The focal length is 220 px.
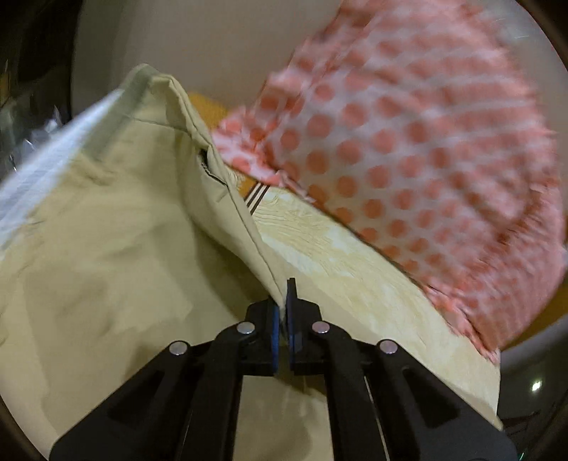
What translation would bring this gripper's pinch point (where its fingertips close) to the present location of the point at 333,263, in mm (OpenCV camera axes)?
(57, 0, 111)

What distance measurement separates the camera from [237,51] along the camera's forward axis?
28.0 centimetres

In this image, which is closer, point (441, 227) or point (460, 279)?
point (441, 227)

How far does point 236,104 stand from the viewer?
1.142ft

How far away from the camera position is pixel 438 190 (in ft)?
0.72

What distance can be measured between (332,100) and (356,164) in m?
0.08

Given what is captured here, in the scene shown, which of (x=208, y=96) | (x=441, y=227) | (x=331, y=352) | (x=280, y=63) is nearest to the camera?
(x=331, y=352)

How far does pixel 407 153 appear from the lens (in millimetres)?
207

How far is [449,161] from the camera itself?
0.20 m

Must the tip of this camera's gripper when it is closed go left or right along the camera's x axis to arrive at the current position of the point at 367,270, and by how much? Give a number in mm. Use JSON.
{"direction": "right", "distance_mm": 108}

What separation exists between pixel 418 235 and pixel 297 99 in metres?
0.23

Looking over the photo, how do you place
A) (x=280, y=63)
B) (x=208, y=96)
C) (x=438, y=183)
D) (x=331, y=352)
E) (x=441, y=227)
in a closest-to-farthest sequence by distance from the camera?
1. (x=331, y=352)
2. (x=438, y=183)
3. (x=441, y=227)
4. (x=280, y=63)
5. (x=208, y=96)

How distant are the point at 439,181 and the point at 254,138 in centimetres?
25.2

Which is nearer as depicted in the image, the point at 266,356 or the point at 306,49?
the point at 266,356

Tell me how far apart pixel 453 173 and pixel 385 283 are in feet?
0.57

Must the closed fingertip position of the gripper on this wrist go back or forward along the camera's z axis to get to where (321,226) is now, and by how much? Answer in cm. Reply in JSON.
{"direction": "forward", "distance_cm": 13.5}

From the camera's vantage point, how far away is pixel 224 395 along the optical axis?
0.04 m

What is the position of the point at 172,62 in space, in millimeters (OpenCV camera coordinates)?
(-232, -355, 305)

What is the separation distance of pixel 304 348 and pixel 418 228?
0.25m

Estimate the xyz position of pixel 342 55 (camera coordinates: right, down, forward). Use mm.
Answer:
(71, -217, 193)

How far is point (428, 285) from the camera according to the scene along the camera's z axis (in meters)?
0.30

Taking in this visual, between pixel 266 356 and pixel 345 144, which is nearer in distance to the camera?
pixel 266 356

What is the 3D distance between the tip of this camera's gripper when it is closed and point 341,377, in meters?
0.08

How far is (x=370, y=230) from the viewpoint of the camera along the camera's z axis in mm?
271

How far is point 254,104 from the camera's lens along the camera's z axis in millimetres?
283

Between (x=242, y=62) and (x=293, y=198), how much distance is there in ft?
0.89

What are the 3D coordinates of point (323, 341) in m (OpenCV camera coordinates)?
(0.014, 0.038, 0.069)
